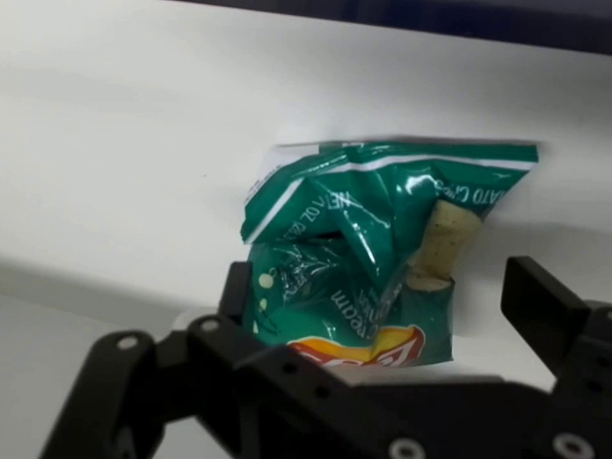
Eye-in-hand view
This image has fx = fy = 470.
(1) Judge whether pixel (63, 92) lies more than 400 millimeters away from the camera. Return JSON.
Solution: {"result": false}
(2) How far is it from pixel (412, 435) over to pixel (63, 92) in mm? No need to be exact. Return JSON.
Solution: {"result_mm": 206}
(3) From where the camera stands, is pixel (412, 435) or pixel (447, 189) closer? Return JSON.
Solution: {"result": "pixel (412, 435)"}
(4) Depth reading at pixel (299, 282) in mm? No need to be exact. Return JSON.
Solution: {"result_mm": 184}
(5) how far pixel (87, 270) from pixel (153, 21)
[mm] No need to be exact. Return JSON.
Solution: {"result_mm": 220}
(6) Which of these is closer to the viewer: pixel (153, 21) or pixel (87, 270)? Return JSON.
Solution: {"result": "pixel (153, 21)"}
(7) So how far away from us is pixel (507, 20) in this picture in mm? No need to be exact. Return JSON.
Solution: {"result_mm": 150}
